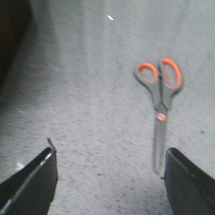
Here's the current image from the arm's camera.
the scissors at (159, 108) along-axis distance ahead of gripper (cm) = 20.4
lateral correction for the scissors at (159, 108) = right
